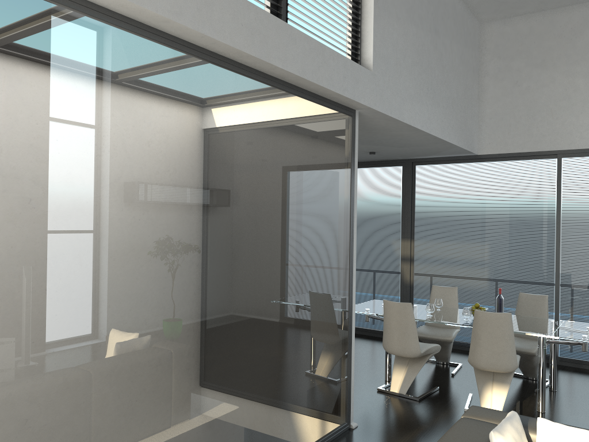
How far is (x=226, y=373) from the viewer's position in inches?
119

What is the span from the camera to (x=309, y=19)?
372 cm

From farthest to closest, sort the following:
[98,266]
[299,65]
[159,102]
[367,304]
[367,304] > [299,65] > [159,102] > [98,266]

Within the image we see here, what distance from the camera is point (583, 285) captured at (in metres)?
6.27

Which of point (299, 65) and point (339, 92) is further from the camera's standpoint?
point (339, 92)

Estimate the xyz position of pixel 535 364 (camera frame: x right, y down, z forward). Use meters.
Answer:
(2.62, 1.56, 5.56)

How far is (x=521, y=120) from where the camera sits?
6.69 metres

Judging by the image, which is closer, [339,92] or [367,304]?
[339,92]

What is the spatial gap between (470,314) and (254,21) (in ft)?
12.5

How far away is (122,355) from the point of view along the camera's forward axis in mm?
2419

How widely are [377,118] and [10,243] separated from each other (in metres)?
3.44

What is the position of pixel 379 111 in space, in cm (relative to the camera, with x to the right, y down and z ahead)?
(73, -94, 437)

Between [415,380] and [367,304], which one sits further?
[367,304]

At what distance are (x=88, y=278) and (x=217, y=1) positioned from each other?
157 centimetres

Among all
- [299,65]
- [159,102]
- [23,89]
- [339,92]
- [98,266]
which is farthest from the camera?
[339,92]

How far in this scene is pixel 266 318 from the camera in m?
3.34

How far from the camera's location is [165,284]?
264 cm

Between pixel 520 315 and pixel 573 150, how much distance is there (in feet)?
7.23

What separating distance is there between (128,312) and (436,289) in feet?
15.7

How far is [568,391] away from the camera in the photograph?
5.38 metres

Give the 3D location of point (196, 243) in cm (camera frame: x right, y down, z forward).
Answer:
(-54, 12, 281)

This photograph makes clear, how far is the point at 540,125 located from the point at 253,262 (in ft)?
16.4

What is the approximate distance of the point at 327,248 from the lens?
3.99 m
